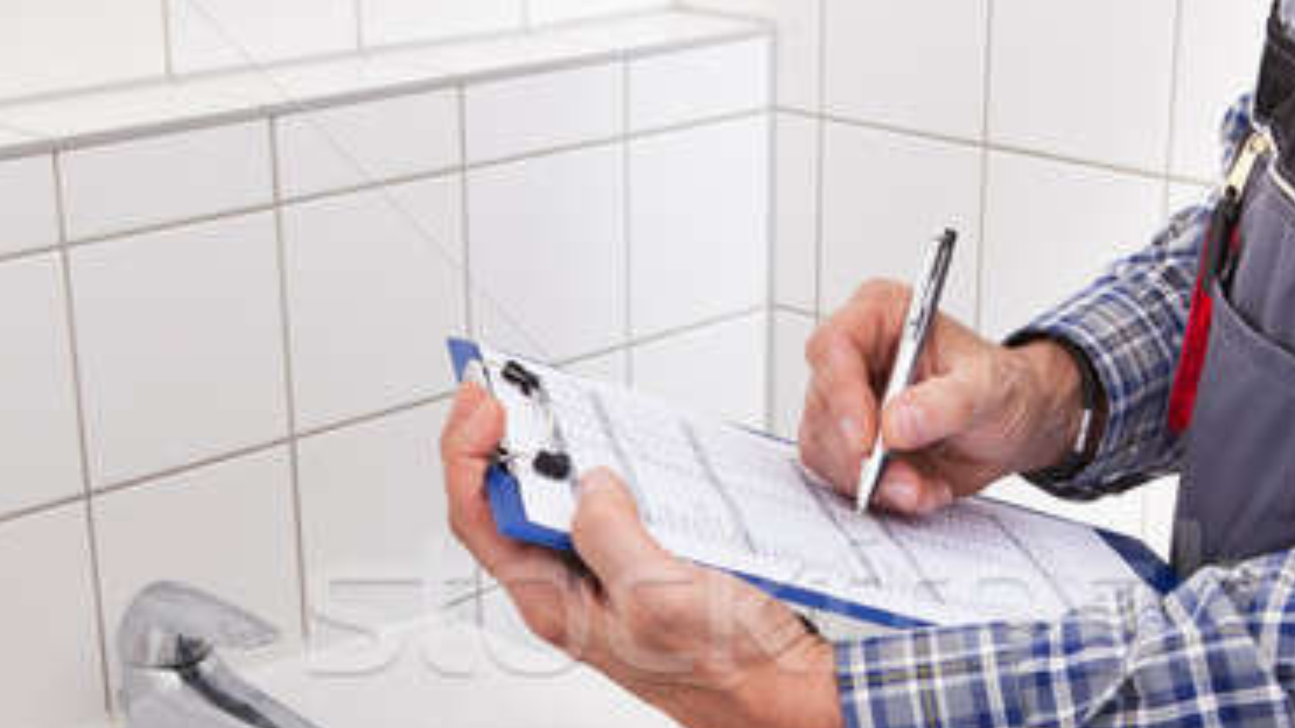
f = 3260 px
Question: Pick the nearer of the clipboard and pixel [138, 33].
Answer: the clipboard

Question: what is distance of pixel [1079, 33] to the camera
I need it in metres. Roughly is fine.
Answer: roughly 1.7 metres

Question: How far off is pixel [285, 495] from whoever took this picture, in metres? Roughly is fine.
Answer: roughly 1.7 metres

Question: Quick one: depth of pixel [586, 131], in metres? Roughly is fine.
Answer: roughly 1.8 metres

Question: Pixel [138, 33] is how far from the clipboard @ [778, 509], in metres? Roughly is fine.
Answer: roughly 0.5 metres

